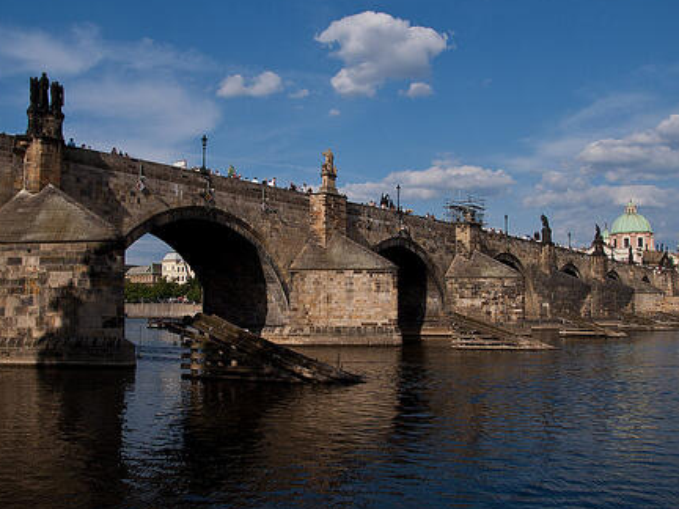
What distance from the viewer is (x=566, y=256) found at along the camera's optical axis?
7811 centimetres

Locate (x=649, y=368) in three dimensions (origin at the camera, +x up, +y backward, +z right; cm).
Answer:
(-419, -2772, 1141)

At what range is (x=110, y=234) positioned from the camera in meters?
21.9

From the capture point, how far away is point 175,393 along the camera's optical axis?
59.4 ft

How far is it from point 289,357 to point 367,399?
10.6 ft

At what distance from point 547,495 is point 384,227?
117 ft

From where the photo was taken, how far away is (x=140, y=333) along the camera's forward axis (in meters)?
58.2

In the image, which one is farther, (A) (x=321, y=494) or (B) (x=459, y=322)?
(B) (x=459, y=322)

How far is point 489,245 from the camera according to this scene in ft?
188

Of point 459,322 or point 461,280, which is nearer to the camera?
point 459,322

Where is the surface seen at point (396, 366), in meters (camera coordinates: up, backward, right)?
(-3.93, -26.24, 2.01)

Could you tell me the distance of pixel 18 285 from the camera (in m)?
21.7

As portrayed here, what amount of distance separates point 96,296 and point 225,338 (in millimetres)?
4552

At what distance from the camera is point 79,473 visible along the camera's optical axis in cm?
982

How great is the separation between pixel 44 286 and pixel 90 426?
380 inches

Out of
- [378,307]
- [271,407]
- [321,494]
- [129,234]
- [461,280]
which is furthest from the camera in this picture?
[461,280]

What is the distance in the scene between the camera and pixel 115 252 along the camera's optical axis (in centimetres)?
2223

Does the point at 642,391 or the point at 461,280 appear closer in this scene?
the point at 642,391

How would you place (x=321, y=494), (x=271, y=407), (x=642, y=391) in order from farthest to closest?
(x=642, y=391) → (x=271, y=407) → (x=321, y=494)

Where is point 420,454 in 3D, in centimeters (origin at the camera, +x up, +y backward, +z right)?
(-308, -1152, 124)

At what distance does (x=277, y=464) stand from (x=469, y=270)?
39.4 meters

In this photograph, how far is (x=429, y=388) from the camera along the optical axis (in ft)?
65.5

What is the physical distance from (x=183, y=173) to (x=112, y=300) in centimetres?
964
